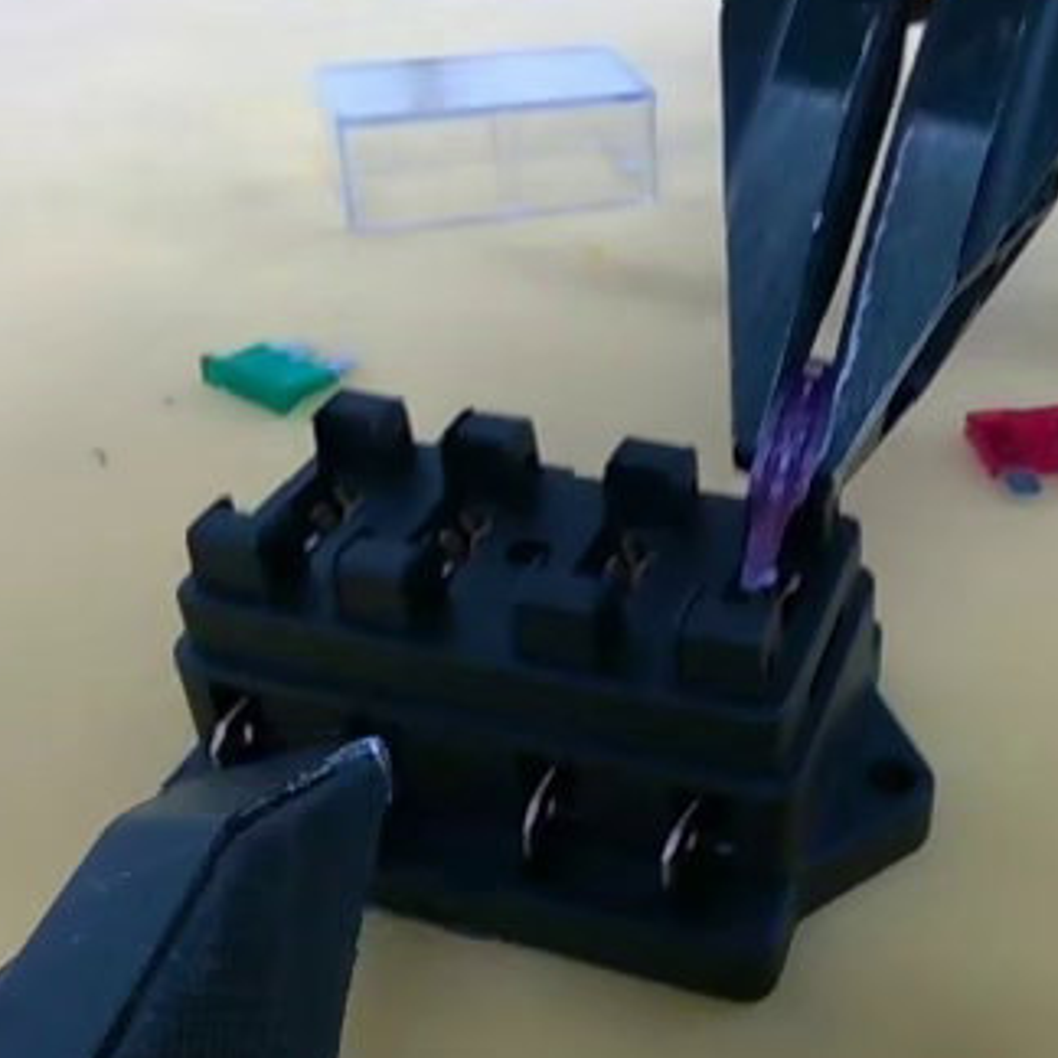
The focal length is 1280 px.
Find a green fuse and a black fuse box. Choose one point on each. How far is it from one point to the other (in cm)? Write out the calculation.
Green fuse: pixel (266, 373), depth ~ 22.2 cm
Black fuse box: pixel (651, 762), depth ~ 12.4 cm
Difference in the image plane ~ 9.3 cm
Depth difference = 22.2 - 12.4 = 9.8 cm
Straight-line distance = sqrt(difference in the image plane**2 + depth difference**2) = sqrt(9.3**2 + 9.8**2) = 13.5 cm
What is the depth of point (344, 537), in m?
0.135
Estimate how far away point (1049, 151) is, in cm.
10.7
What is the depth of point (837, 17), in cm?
11.2
